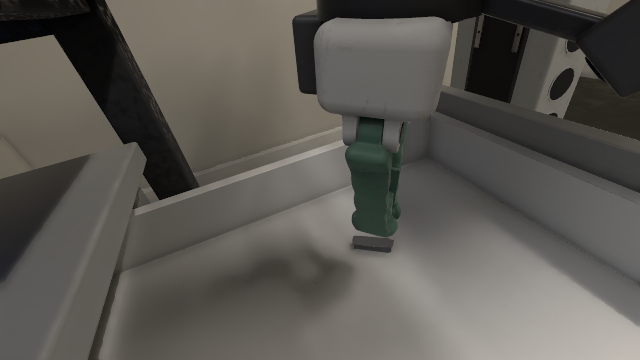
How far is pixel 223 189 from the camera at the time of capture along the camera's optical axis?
26.5cm

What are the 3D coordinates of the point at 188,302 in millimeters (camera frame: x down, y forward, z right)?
(105, 229, -112)

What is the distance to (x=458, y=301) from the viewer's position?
19.7cm

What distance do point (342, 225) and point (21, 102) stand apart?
1.217m

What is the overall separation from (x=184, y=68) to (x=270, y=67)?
12.92 inches

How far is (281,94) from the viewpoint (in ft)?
3.935

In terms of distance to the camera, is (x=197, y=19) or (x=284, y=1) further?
(x=284, y=1)

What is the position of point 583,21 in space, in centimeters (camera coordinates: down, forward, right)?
(-4.9, 8.2, 8.1)

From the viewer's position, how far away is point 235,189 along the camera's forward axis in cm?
27.0

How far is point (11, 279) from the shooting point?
128 mm

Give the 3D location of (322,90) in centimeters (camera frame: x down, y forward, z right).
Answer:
(-3.5, 10.6, 0.1)

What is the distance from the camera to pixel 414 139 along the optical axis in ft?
1.085

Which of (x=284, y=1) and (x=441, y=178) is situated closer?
(x=441, y=178)

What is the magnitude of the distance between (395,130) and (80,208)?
196 millimetres

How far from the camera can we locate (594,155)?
0.643ft

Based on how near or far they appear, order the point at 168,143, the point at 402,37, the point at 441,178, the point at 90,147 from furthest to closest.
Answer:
the point at 90,147, the point at 441,178, the point at 168,143, the point at 402,37

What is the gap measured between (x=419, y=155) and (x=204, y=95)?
39.19 inches

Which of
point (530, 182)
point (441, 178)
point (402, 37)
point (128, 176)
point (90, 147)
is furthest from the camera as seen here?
point (90, 147)

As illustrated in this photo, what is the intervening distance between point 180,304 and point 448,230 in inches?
9.74

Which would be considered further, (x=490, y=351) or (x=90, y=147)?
(x=90, y=147)

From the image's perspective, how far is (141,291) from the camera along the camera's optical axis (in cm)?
24.6

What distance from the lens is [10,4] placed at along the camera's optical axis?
0.118m

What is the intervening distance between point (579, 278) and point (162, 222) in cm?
34.9
